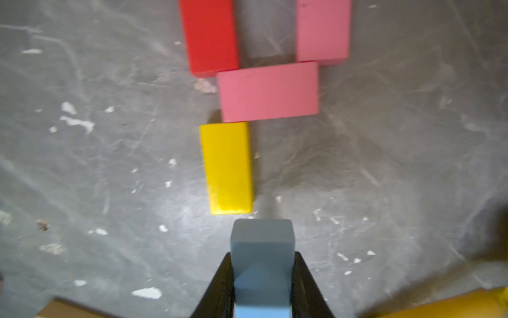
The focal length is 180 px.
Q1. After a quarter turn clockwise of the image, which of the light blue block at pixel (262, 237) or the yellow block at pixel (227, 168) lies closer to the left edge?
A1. the light blue block

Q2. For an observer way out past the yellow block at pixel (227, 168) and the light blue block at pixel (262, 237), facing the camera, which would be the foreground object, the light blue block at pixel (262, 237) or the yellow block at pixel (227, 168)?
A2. the yellow block

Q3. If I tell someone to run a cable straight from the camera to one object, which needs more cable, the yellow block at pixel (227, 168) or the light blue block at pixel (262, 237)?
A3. the yellow block

